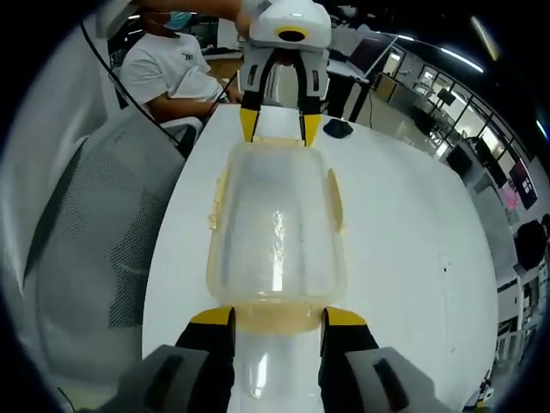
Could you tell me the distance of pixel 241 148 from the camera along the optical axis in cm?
18.2

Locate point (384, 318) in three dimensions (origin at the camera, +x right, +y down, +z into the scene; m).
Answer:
(0.174, 0.160, 0.219)

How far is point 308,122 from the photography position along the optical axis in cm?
18.5

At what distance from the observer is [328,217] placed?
0.516 feet

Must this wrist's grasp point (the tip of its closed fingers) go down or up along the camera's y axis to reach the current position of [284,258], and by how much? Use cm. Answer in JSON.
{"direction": "up", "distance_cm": 2.4}

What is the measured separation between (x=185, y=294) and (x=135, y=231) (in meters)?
0.13

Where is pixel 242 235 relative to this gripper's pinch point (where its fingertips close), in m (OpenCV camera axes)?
(-0.038, -0.042, 0.018)

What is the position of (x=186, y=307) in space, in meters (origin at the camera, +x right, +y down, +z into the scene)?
(-0.118, 0.118, 0.199)

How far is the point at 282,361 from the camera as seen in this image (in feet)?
0.59

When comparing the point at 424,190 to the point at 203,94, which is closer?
the point at 424,190

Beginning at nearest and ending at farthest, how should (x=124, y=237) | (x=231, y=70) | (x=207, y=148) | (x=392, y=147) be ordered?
(x=124, y=237) < (x=207, y=148) < (x=392, y=147) < (x=231, y=70)

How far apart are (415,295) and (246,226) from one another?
0.33 m

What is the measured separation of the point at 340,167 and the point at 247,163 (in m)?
0.27

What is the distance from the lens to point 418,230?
318mm

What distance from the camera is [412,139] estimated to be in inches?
91.48

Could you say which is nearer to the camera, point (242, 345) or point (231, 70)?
point (242, 345)

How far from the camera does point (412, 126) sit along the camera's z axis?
2788mm

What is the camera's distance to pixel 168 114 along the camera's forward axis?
52.9 centimetres

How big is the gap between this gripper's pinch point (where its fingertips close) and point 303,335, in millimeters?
126

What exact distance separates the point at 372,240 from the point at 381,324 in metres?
0.15

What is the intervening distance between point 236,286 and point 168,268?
155mm

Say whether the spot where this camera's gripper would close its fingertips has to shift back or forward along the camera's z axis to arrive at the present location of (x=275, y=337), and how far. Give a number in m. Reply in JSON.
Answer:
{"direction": "forward", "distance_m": 0.069}

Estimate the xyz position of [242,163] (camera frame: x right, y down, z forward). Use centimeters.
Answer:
(-3.3, -5.5, 17.3)

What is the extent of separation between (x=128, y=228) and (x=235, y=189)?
0.20 metres

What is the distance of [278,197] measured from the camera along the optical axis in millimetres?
161

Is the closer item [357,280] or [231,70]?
[357,280]

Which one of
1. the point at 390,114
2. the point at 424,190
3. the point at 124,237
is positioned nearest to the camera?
the point at 124,237
